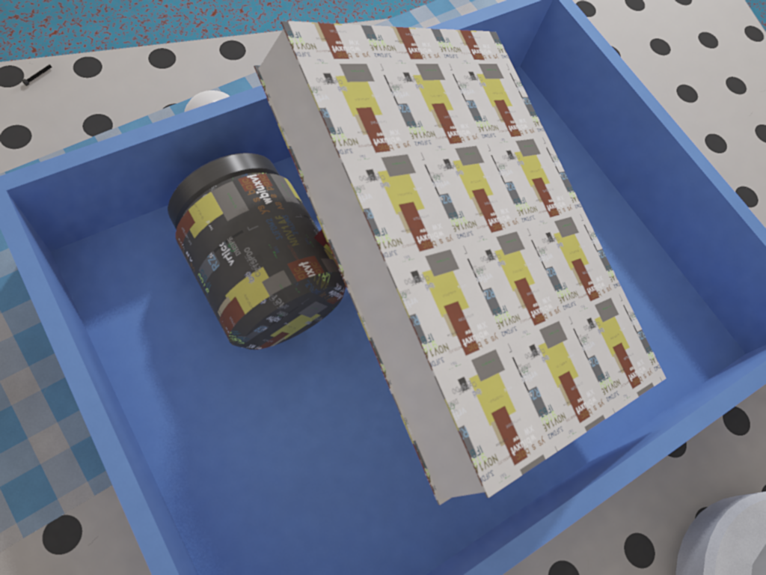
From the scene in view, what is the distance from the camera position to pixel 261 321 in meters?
0.337

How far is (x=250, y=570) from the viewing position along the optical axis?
0.343 m

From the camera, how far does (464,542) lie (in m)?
0.366

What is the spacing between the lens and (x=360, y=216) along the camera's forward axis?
0.280 metres

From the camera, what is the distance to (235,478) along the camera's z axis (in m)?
0.361

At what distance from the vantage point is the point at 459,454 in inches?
10.47

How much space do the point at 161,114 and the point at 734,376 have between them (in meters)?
0.415

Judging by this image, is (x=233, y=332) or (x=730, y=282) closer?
(x=233, y=332)

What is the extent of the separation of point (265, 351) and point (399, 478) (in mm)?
112

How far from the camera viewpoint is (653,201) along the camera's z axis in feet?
1.507

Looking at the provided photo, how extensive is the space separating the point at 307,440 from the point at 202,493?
0.065m

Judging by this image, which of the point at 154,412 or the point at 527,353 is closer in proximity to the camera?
the point at 527,353

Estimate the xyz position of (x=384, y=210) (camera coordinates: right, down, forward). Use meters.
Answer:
(0.001, -0.035, 0.282)

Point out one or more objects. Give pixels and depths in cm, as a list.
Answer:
- jar (253, 251): 33.6 cm

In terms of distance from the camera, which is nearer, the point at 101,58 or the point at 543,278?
the point at 543,278

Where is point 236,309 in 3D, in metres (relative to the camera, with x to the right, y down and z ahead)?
(-0.078, 0.012, 0.335)

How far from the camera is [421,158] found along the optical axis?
30.8 centimetres

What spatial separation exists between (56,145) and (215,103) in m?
0.137
